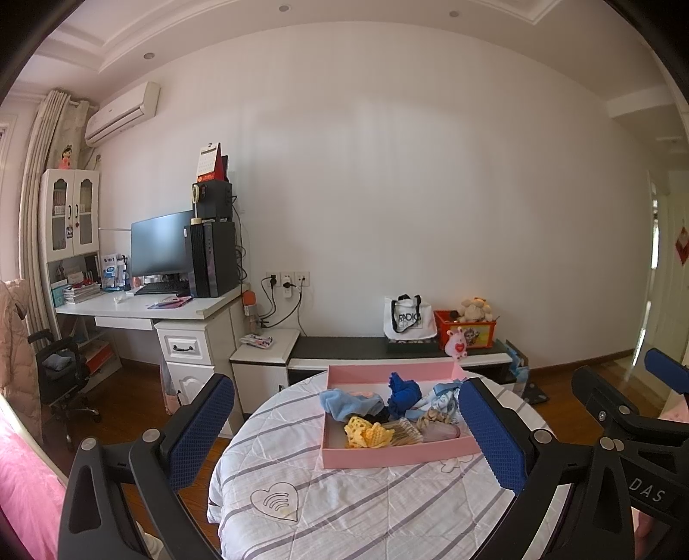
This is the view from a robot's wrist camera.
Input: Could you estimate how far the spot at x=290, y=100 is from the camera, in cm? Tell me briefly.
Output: 138 centimetres.
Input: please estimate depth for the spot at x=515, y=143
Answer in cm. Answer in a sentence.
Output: I'd say 138 centimetres.
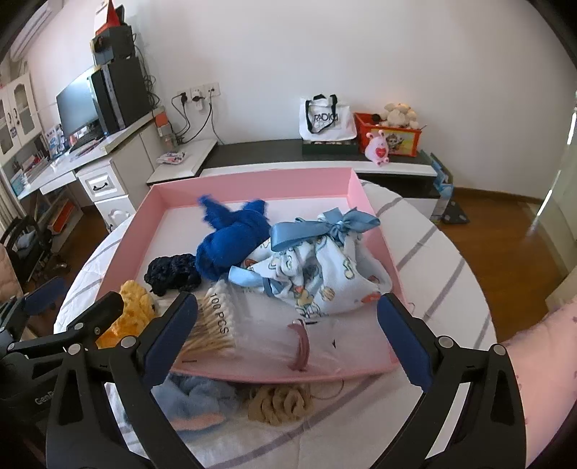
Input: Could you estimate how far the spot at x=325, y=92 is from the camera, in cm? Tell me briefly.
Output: 110 centimetres.
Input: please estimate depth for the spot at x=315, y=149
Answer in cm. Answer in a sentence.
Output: I'd say 113 centimetres.
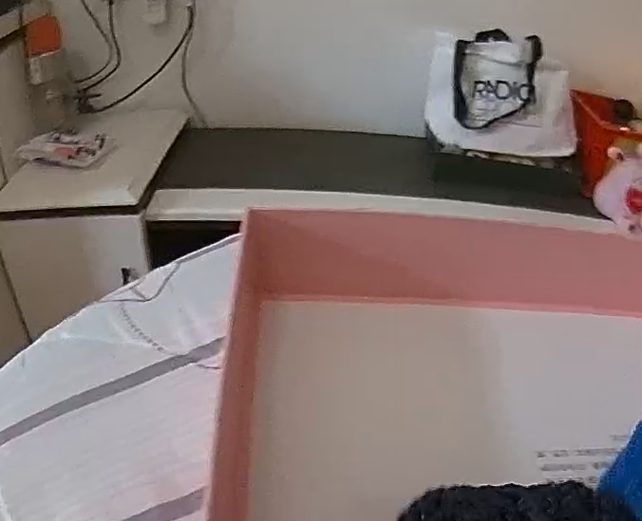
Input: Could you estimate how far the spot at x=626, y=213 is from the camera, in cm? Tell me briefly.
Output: 107 centimetres.
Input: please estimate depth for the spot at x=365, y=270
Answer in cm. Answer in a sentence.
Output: I'd say 29 centimetres.
